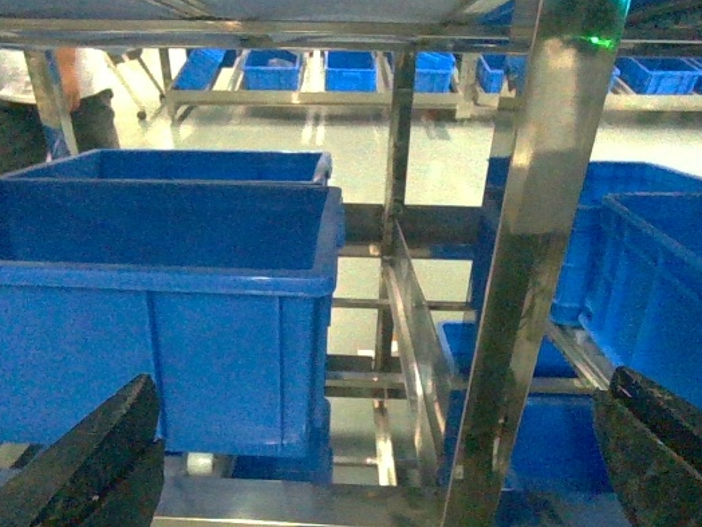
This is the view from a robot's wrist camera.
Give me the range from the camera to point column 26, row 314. 41.3 centimeters
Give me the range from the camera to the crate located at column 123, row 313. 40.9 centimeters
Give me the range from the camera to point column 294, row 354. 42.3 centimeters
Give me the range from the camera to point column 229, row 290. 39.0 centimeters
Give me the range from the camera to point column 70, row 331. 41.8 centimeters
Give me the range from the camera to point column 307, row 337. 41.8 centimeters
